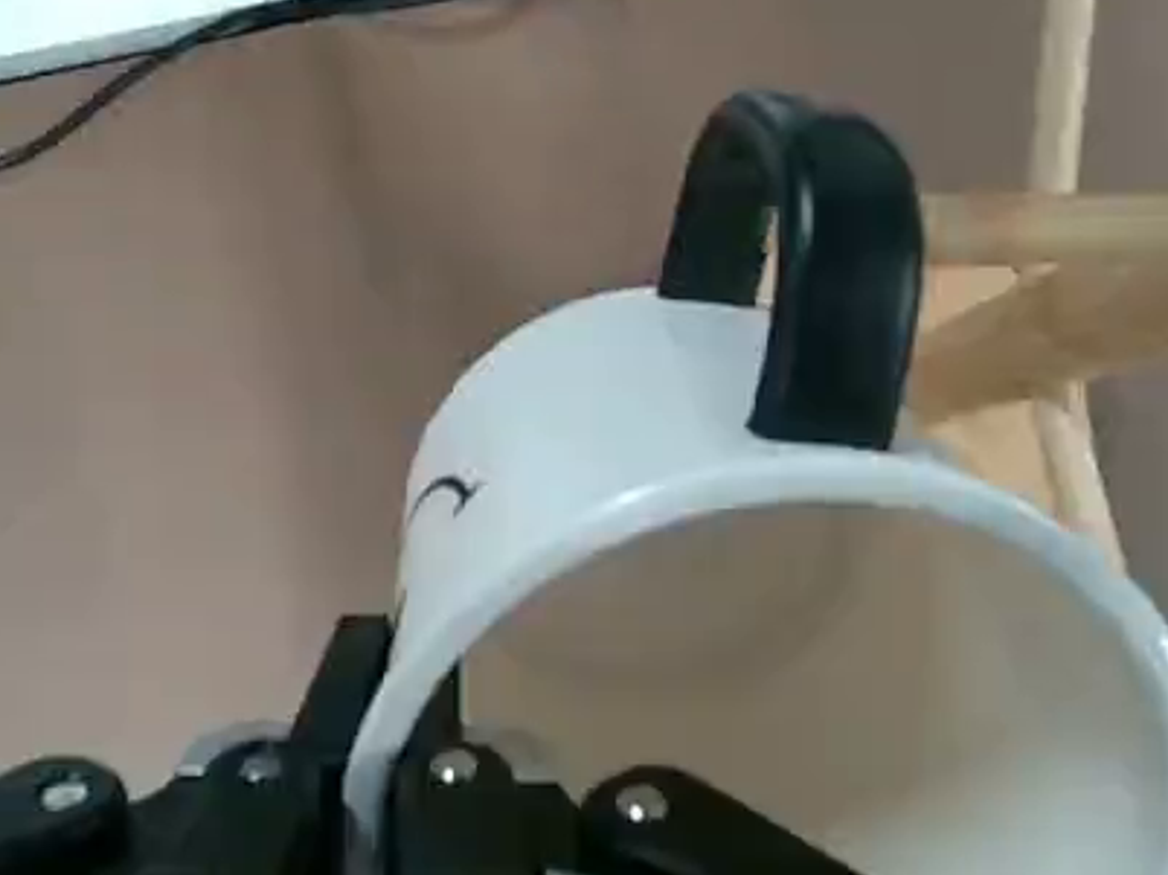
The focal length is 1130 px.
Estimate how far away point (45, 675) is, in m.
0.36
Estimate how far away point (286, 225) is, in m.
0.39
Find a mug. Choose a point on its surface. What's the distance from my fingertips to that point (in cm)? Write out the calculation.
Where the fingertips would meet: at (398, 681), depth ≈ 15.6 cm
Mug: at (690, 553), depth ≈ 19.0 cm
Forward = object depth − fingertip depth = 19.0 − 15.6 = 3.4 cm
Right of the fingertips ≈ 4.7 cm
Down from the fingertips ≈ -1.1 cm
Total distance = √(forward² + right² + down²) = √(3.4² + 4.7² + (-1.1)²) = 5.9 cm
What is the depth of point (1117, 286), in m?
0.20
